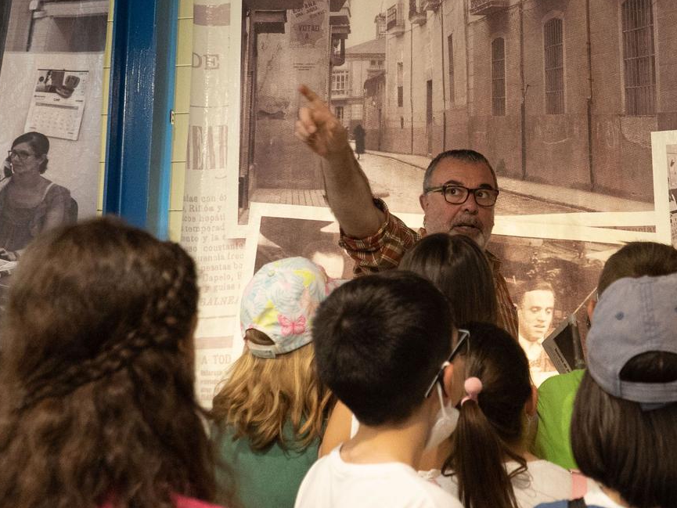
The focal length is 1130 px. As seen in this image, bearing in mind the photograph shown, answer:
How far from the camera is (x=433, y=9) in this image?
12.6ft

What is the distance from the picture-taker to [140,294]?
4.02 feet

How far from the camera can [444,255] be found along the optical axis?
2.24 meters

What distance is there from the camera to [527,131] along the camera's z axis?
3.75m

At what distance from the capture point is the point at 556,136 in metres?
3.71

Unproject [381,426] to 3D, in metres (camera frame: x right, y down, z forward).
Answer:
(0.06, 0.24, 1.62)

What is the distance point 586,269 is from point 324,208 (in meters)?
0.92

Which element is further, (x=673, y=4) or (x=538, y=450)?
(x=673, y=4)

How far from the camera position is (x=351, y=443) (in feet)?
5.45

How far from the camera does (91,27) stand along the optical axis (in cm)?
402

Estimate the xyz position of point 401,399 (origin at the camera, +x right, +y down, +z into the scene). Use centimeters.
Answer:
(9, 20, 160)

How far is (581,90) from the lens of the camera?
366cm

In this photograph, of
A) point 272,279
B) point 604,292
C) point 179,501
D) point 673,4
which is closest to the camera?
point 179,501

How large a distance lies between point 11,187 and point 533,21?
192 cm

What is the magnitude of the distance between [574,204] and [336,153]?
118 cm

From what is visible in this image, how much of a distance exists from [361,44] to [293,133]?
0.40m

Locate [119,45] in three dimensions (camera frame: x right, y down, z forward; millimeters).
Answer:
(-764, -729, 3970)

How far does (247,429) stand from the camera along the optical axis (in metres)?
2.10

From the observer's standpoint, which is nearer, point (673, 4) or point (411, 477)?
point (411, 477)

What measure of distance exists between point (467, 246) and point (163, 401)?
1136 mm

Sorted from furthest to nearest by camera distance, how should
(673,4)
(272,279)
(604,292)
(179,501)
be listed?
(673,4) > (272,279) > (604,292) > (179,501)

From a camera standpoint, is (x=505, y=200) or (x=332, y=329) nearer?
(x=332, y=329)

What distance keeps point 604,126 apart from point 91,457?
2767 mm
